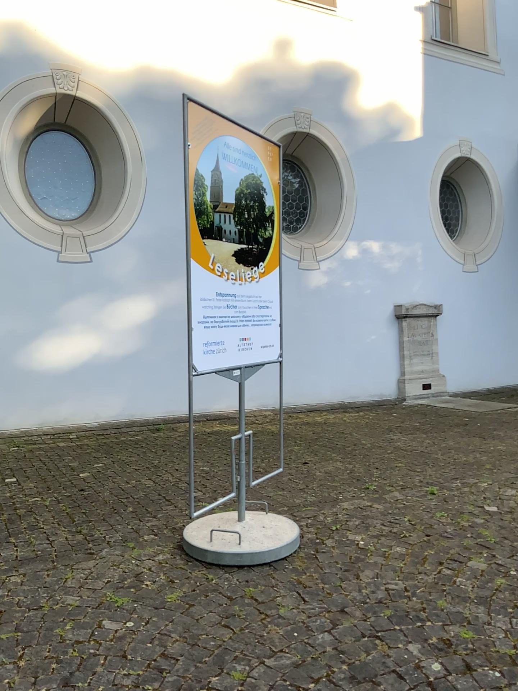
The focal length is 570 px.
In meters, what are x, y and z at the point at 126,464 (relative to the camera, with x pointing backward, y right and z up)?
(-4.99, -1.14, -1.10)

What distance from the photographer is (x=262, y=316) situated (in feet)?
11.0

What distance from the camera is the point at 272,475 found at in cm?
447

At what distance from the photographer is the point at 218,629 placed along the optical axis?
2.27 metres

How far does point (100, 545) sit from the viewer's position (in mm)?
3094

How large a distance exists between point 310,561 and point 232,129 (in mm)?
2227

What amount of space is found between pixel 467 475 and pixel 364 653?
8.79 feet

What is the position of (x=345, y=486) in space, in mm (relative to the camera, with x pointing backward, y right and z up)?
(-4207, 641, -1084)

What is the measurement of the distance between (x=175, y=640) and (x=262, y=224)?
7.07 ft

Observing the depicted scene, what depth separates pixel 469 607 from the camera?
95.2 inches

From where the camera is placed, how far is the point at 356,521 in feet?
11.3

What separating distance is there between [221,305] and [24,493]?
88.1 inches

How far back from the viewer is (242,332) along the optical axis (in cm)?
318

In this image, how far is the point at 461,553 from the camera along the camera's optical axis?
2.97 m

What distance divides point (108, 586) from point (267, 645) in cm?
85

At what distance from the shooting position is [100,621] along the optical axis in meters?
2.31

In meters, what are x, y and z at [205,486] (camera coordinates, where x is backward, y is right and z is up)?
(-4.48, -0.41, -1.15)

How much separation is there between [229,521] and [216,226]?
5.26ft
